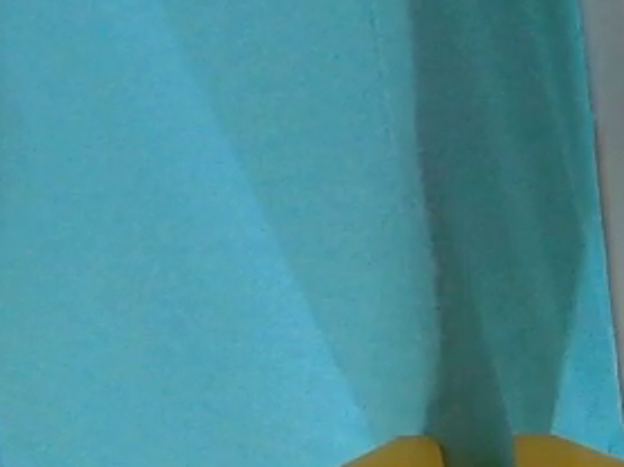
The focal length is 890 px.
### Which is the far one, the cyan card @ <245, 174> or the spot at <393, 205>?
The cyan card @ <245, 174>, I'd say.

